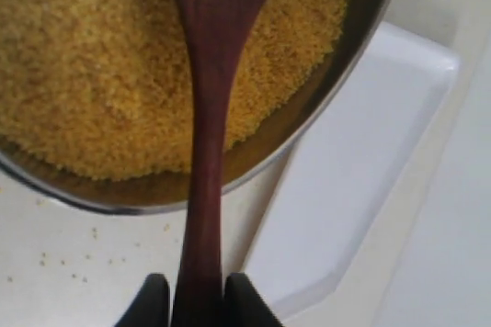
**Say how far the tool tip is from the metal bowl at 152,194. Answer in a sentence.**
The distance separating the metal bowl at 152,194 from the fingertips is 1.3 inches.

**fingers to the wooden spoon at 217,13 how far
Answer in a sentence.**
The wooden spoon at 217,13 is located 2.9 inches from the end effector's fingertips.

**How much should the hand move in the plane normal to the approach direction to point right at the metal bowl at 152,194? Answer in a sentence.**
In the gripper frame, pointing the fingers straight at the metal bowl at 152,194 calls for a shift of 0.5 inches left and 1.0 inches up.

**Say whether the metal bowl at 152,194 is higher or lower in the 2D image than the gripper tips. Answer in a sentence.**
The metal bowl at 152,194 is higher in the 2D image.

